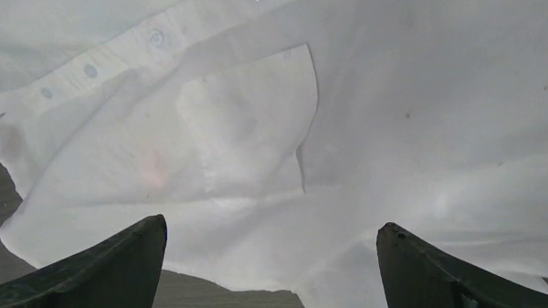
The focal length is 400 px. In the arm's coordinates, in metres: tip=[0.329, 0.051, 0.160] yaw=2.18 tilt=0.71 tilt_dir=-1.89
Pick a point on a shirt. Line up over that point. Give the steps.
Shirt: pixel (289, 100)
Spot straight below the gripper: (357, 152)
Gap right in the image ≈ -0.058 m
Gap up in the image ≈ 0.026 m
Image right, in the arm's axes = (cos(yaw), sin(yaw)) = (cos(2.18), sin(2.18)) = (-0.572, 0.820)
Image up, in the arm's axes = (-sin(yaw), cos(yaw)) = (-0.820, -0.572)
Move = gap right · image right + gap up · image up = -0.058 · (-0.572, 0.820) + 0.026 · (-0.820, -0.572) = (0.012, -0.062) m
New position = tip + move = (0.329, 0.051) + (0.012, -0.062) = (0.341, -0.011) m
Length of the move = √(0.012² + (-0.062)²) = 0.063 m
Already lined up (within 0.02 m)? 0.063 ≥ 0.02, so no
